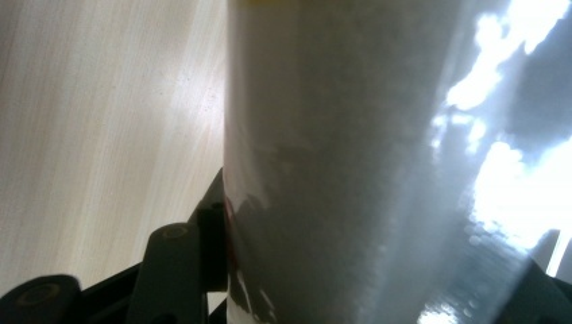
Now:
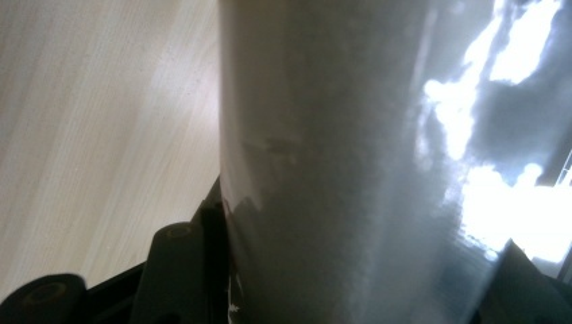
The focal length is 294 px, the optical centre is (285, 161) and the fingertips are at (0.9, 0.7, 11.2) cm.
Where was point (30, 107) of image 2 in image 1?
[69, 141]
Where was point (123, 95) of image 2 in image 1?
[147, 119]
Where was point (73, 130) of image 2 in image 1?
[106, 158]
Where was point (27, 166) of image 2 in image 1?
[71, 196]
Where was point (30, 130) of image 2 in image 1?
[70, 162]
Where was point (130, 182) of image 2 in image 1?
[160, 201]
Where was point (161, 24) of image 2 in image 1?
[175, 48]
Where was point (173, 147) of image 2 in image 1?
[195, 163]
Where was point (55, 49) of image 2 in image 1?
[86, 85]
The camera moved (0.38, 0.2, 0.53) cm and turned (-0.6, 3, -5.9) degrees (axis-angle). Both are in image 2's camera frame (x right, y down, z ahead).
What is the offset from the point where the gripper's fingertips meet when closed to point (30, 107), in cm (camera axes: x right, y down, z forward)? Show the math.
Match in image 1: (69, 141)
Lens distortion: small
Without the rotation = (69, 141) rotated by (0.6, -3, 5.9) degrees = (48, 113)
Parallax in x = 48 − 30 = 18 px
Pixels from centre = 48 − 285 = -237 px
Depth = (focal length × move right − pixels from centre × move ahead) ÷ parallax = (294 × 0.38 − (-237) × 0.53) ÷ 18 = (111.72 − (-125.61)) ÷ 18 = 237.33 ÷ 18 = 13.2 cm
Right of the camera ≈ -11.6 cm
Down from the camera ≈ -2.5 cm
Offset = (right, down, depth) − fingertips = (-11.6, -2.5, 13.2) − (0.9, 0.7, 11.2) = (-12.5, -3.2, 2.0) cm
Between the fingers? no
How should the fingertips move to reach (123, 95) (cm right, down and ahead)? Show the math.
Match in image 1: (147, 119)
Lens distortion: small
Without the rotation = (147, 119) rotated by (0.6, -3, 5.9) degrees = (133, 100)
Parallax in x = 133 − 123 = 10 px
Pixels from centre = 133 − 285 = -152 px
Depth = (focal length × move right − pixels from centre × move ahead) ÷ parallax = (294 × 0.38 − (-152) × 0.53) ÷ 10 = (111.72 − (-80.56)) ÷ 10 = 192.28 ÷ 10 = 19.2 cm
Right of the camera = (x − centre x) × depth ÷ focal length = (123 − 285) × 19.2 ÷ 294 = -10.6 cm
Down from the camera = (y − centre y) × depth ÷ focal length = (95 − 161) × 19.2 ÷ 294 = -4.3 cm
Offset = (right, down, depth) − fingertips = (-10.6, -4.3, 19.2) − (0.9, 0.7, 11.2) = (-11.5, -5.0, 8.0) cm
Between the fingers? no
